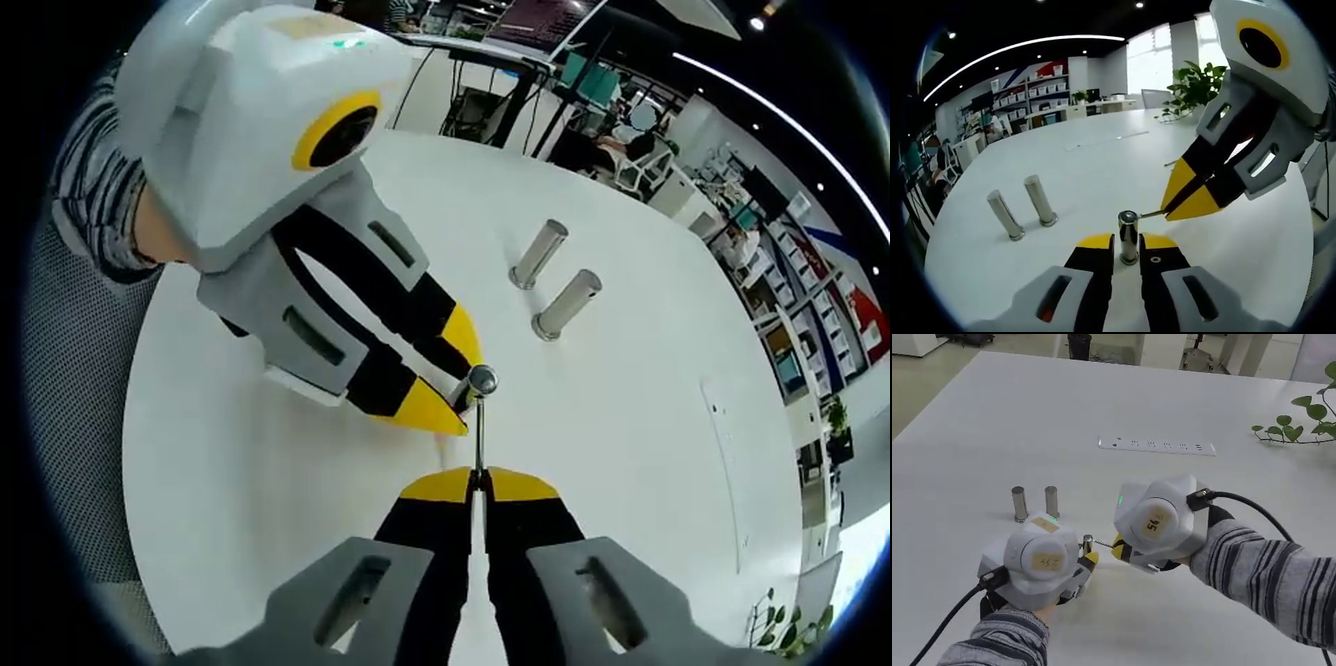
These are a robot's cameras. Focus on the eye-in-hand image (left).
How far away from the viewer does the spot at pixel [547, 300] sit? approximately 9.9 in
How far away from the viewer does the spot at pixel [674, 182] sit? approximately 88.3 in
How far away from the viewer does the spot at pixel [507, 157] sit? approximately 16.1 in
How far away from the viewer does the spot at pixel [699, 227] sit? approximately 96.8 in
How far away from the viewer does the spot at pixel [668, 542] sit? approximately 6.4 in
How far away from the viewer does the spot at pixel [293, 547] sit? approximately 4.2 in
